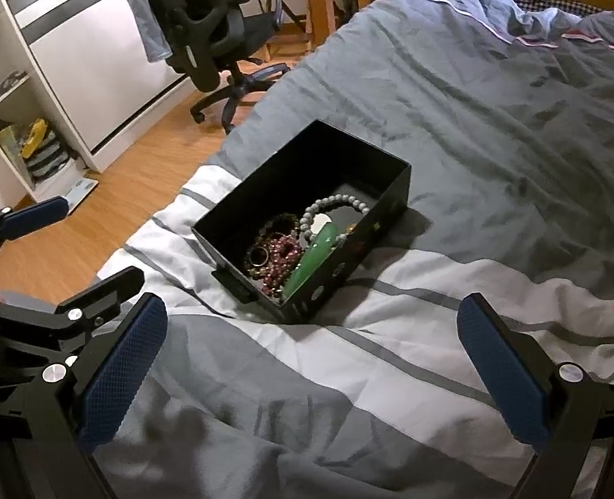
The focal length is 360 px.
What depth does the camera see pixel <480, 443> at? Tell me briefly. The range from the camera to pixel <480, 443> is 7.6 in.
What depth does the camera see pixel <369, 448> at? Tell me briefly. The range from the camera to pixel <369, 448> is 8.2 in.
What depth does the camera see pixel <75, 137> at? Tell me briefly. The range from the camera to pixel <75, 137> is 65.1 in.
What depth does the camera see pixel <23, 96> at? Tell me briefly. The range from the camera to pixel <23, 96> is 57.6 in.
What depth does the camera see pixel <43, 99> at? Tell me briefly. The range from the camera to pixel <43, 99> is 58.8 in.
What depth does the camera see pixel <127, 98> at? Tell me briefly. The range from the camera to pixel <127, 98> is 72.8 in.
